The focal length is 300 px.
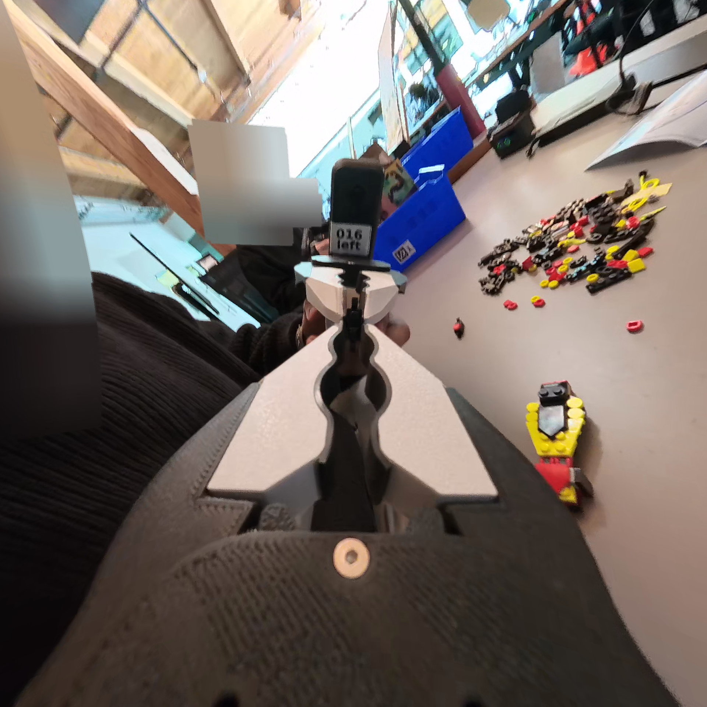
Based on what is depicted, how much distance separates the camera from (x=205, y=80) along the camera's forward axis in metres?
4.246

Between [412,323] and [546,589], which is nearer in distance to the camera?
[546,589]

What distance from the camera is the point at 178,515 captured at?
0.060m

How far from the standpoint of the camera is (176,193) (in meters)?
1.751

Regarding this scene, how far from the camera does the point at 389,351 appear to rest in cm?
11.1

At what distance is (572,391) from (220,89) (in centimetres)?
677.2

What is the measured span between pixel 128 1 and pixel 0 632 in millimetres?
4718

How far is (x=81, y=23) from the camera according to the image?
63.19 inches

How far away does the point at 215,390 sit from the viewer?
297 millimetres

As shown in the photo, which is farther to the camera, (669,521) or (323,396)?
(669,521)

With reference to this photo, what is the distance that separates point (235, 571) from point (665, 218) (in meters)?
0.376

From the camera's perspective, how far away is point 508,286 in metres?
0.339

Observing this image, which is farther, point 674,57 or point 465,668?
point 674,57

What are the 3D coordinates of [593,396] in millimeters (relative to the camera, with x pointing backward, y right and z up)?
(-194, 157, -28)

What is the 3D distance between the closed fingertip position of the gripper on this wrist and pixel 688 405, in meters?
0.183

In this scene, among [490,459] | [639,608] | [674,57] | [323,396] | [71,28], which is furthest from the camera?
[71,28]

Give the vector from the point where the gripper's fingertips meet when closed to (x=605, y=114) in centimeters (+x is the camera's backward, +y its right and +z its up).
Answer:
(-30.6, 39.0, 35.5)

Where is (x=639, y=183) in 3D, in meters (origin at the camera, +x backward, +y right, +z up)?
(-0.300, 0.290, 0.172)

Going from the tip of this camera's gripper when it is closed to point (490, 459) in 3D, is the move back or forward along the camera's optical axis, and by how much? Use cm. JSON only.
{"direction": "back", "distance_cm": 8.1}

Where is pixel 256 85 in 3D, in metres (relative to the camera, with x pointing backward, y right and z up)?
(-4.935, -1.614, 4.450)

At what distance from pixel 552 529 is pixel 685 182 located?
374mm

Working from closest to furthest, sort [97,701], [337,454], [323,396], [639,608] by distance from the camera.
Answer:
[97,701]
[323,396]
[639,608]
[337,454]

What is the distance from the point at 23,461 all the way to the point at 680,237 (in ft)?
1.497

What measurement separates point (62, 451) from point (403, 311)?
1.400ft

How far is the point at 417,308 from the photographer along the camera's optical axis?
463 millimetres

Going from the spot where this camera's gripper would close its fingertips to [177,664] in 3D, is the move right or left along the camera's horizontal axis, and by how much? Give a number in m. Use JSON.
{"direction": "left", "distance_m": 0.023}

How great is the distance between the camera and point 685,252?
217 mm
